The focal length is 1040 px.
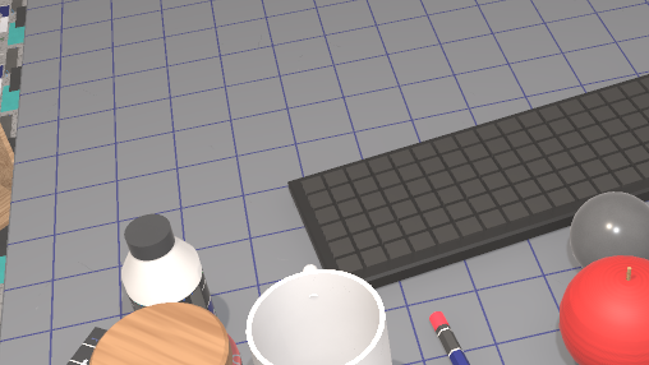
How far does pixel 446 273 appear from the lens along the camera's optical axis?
767mm

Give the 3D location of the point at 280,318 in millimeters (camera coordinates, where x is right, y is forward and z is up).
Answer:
(-27, 640, -83)

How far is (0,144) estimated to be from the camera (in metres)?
1.865

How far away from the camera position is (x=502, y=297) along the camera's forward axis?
0.743 meters

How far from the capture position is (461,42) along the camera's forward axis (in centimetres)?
98.1

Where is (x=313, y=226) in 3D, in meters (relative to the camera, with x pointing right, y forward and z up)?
(-0.008, 0.803, -0.034)

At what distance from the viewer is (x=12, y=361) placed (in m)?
0.761

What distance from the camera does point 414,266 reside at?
76.1cm

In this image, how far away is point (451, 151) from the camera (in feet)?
2.771

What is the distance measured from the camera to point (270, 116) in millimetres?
934

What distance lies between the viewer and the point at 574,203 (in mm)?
784

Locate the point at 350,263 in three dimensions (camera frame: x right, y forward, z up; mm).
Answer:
(19, 765, -60)
